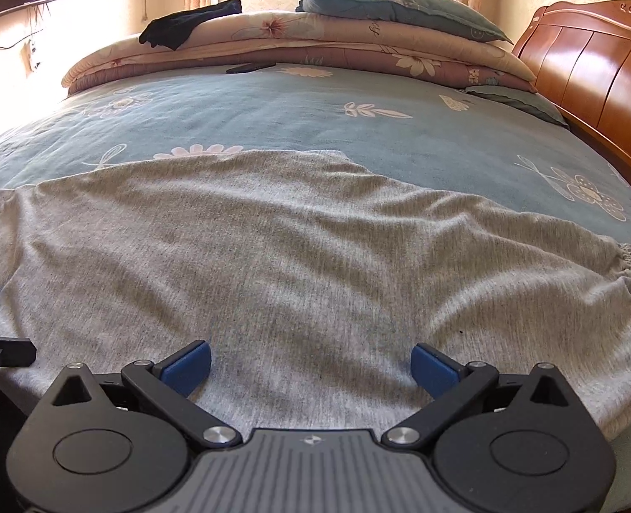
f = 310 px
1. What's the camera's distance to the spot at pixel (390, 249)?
19.4 centimeters
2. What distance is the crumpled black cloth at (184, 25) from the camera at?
77.4 centimeters
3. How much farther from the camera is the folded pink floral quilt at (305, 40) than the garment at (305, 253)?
64.1 centimeters
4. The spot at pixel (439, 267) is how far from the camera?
18.4 centimeters
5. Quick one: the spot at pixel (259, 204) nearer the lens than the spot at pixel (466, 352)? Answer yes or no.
No
